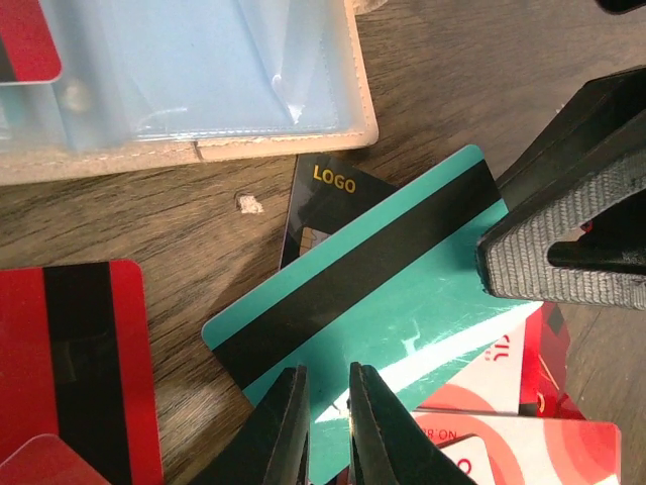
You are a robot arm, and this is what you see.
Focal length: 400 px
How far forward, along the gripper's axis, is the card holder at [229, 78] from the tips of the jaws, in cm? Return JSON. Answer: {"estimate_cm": 2.3}
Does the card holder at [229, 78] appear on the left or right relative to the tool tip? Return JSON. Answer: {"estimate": "left"}
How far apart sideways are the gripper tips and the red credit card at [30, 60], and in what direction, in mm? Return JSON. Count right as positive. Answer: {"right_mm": -50}
